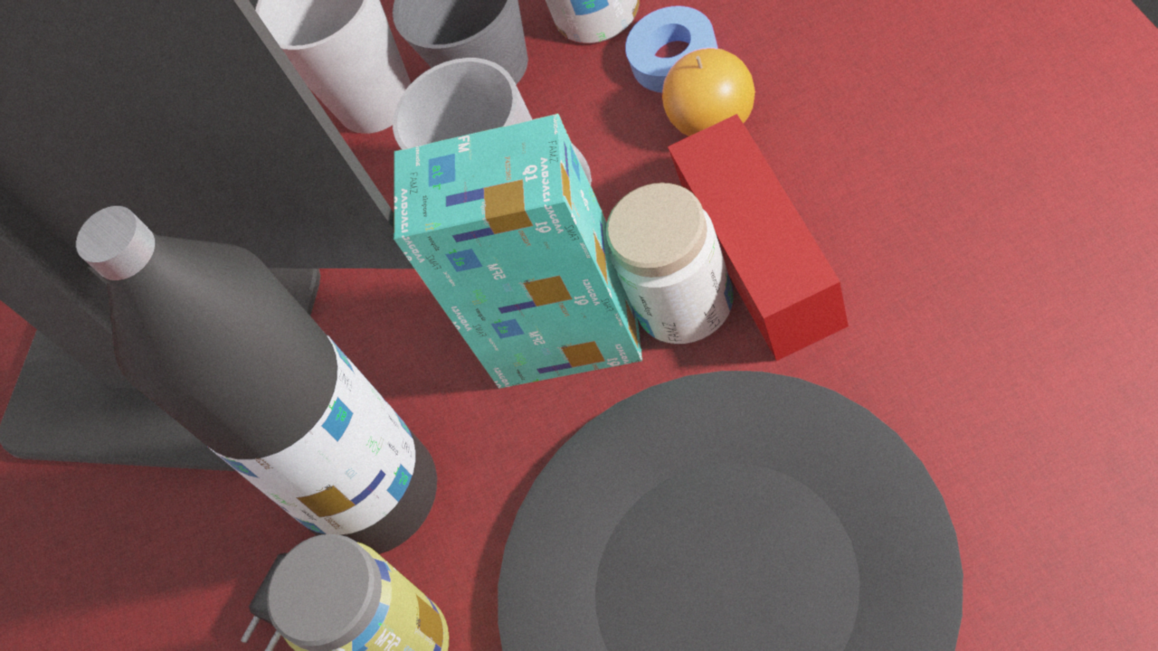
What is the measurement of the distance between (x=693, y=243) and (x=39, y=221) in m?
0.389

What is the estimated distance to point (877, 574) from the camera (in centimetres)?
75.1

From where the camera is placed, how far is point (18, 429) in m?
0.959

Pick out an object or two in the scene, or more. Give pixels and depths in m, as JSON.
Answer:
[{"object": "cup", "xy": [461, 25], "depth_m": 1.023}, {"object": "monitor", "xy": [171, 155], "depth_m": 0.712}]

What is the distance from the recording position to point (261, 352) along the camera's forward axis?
2.161 feet

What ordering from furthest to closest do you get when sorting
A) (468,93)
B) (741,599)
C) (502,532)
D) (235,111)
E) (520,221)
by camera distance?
(468,93) → (502,532) → (741,599) → (520,221) → (235,111)

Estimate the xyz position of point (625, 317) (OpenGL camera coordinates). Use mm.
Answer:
(29, 5, -832)

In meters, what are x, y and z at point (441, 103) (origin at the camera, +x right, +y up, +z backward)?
(-0.093, 0.149, -0.907)

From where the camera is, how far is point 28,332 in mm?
1015

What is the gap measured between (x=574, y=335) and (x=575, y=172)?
0.117 m

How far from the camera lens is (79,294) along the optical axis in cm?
83.8

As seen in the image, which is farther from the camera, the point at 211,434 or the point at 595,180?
the point at 595,180

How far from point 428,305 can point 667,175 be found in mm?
187

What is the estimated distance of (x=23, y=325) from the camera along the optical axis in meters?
1.019

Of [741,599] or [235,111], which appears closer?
[235,111]

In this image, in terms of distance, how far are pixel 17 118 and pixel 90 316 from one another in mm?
179

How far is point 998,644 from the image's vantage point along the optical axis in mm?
723

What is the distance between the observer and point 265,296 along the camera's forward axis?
663 mm
